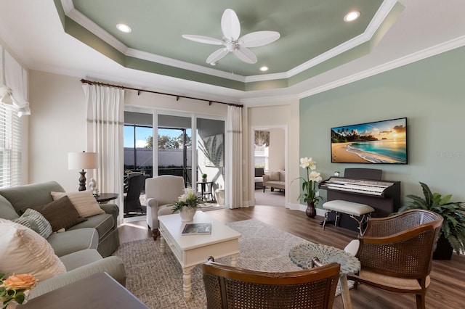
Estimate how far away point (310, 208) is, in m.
4.64
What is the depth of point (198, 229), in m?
2.42
